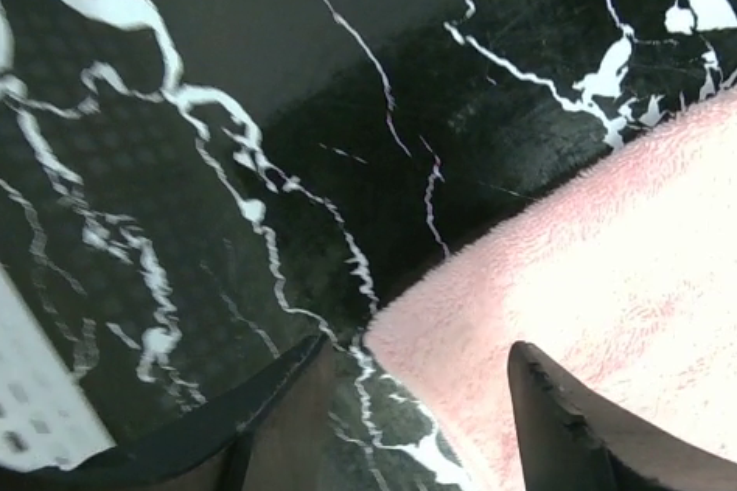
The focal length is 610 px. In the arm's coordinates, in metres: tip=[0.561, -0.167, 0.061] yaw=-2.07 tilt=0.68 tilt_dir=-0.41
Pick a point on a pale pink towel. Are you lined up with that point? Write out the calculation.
Pale pink towel: at (725, 278)
Where the gripper would land if it went straight down: (429, 322)
Gap right in the image: about 0.086 m
Gap up in the image: about 0.016 m
Image right, in the arm's axes = (cos(yaw), sin(yaw)) = (cos(-2.07), sin(-2.07)) = (-0.479, -0.878)
Image up, in the arm's axes = (-sin(yaw), cos(yaw)) = (0.878, -0.479)
Move = gap right * image right + gap up * image up = 0.086 * (-0.479, -0.878) + 0.016 * (0.878, -0.479) = (-0.027, -0.083) m
Goal = tip + move = (0.561, -0.167) + (-0.027, -0.083) = (0.534, -0.250) m
Length of the move = sqrt((-0.027)^2 + (-0.083)^2) = 0.087 m
Lined up (within 0.02 m)? 0.087 >= 0.02, so no
